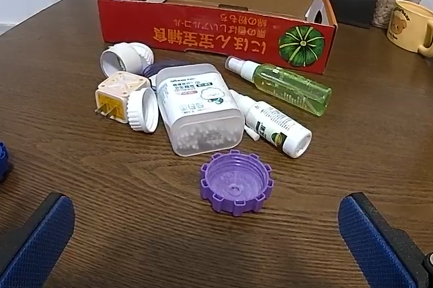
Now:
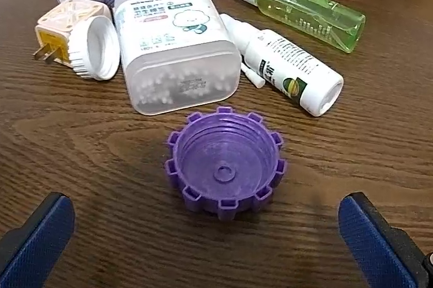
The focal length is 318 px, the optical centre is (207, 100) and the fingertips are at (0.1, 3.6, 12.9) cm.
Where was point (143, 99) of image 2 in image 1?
[181, 145]
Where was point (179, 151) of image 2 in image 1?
[208, 175]
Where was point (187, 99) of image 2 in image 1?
[208, 146]
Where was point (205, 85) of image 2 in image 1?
[220, 137]
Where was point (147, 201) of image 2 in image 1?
[185, 207]
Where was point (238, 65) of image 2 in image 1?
[243, 125]
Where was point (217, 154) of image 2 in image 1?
[229, 179]
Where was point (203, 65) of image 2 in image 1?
[221, 124]
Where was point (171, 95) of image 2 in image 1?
[198, 143]
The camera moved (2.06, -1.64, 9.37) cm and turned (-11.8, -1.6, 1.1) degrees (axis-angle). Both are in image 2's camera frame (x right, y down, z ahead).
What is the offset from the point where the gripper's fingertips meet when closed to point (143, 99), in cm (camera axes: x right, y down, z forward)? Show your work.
In image 1: (181, 145)
Lens distortion: small
Without the rotation = (181, 145) rotated by (11.8, 1.6, -1.1) degrees = (190, 80)
Shift in x = 190 - 143 = 47 px
Pixels from centre = 190 - 207 = -17 px
Depth = (focal length * move right - pixels from centre * move ahead) / shift = (318 * 2.06 - (-17) * 9.37) / 47 = (655.08 - (-159.29)) / 47 = 814.37 / 47 = 17.3 cm
Right of the camera = (x - centre x) * depth / focal length = (143 - 207) * 17.3 / 318 = -3.5 cm
Down from the camera = (y - centre y) * depth / focal length = (99 - 100) * 17.3 / 318 = -0.1 cm
Offset = (right, down, depth) - fingertips = (-3.5, -0.1, 17.3) - (0.1, 3.6, 12.9) = (-3.6, -3.7, 4.4) cm
If I closed now, would that point be between the fingertips? no
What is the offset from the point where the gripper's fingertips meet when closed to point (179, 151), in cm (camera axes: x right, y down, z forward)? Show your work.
In image 1: (208, 175)
Lens distortion: small
Without the rotation = (208, 175) rotated by (11.8, 1.6, -1.1) degrees = (218, 108)
Shift in y = 108 - 151 = -43 px
Pixels from centre = 108 - 100 = 8 px
Depth = (focal length * move down - pixels from centre * move ahead) / shift = (318 * (-1.64) - 8 * 9.37) / (-43) = (-521.52 - 74.96) / (-43) = -596.48 / (-43) = 13.9 cm
Right of the camera = (x - centre x) * depth / focal length = (179 - 207) * 13.9 / 318 = -1.2 cm
Down from the camera = (y - centre y) * depth / focal length = (151 - 100) * 13.9 / 318 = 2.2 cm
Offset = (right, down, depth) - fingertips = (-1.2, 2.2, 13.9) - (0.1, 3.6, 12.9) = (-1.3, -1.4, 1.0) cm
If I closed now, would that point be between the fingertips? maybe
